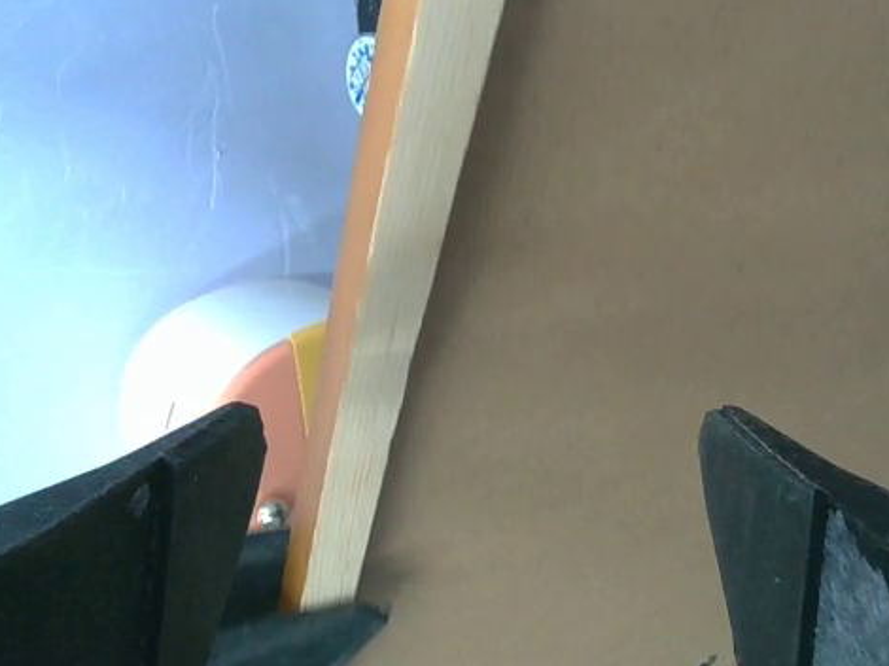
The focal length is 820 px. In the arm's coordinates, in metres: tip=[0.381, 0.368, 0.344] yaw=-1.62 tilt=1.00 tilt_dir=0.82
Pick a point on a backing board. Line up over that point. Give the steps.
Backing board: pixel (888, 95)
Going straight down, the gripper lands at: (867, 290)
Offset right in the picture ≈ 0.011 m
Offset up in the picture ≈ 0.056 m
Picture right, in the arm's axes = (cos(yaw), sin(yaw)) = (cos(-1.62), sin(-1.62)) = (-0.049, -0.999)
Picture up, in the arm's axes = (-sin(yaw), cos(yaw)) = (0.999, -0.049)
Move = offset right · picture right + offset up · picture up = 0.011 · (-0.049, -0.999) + 0.056 · (0.999, -0.049) = (0.055, -0.014) m
Target = tip + move = (0.381, 0.368) + (0.055, -0.014) = (0.436, 0.354) m
Length of the move = √(0.055² + (-0.014)²) = 0.057 m
Lined up already (within 0.02 m)? 0.057 ≥ 0.02, so no
